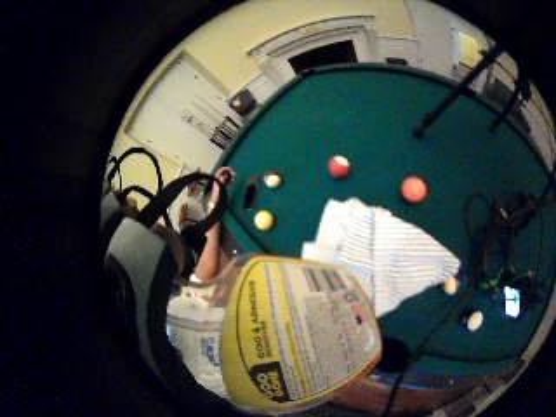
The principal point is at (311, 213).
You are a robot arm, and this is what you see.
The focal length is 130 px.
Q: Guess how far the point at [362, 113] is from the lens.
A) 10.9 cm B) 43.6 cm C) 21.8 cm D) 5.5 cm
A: B) 43.6 cm
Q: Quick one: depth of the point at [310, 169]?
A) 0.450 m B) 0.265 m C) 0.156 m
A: A) 0.450 m
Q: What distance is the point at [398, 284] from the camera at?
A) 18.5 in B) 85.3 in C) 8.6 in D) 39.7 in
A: C) 8.6 in
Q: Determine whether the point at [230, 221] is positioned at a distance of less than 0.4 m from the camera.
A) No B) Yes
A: A) No
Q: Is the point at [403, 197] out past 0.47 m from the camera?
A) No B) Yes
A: A) No
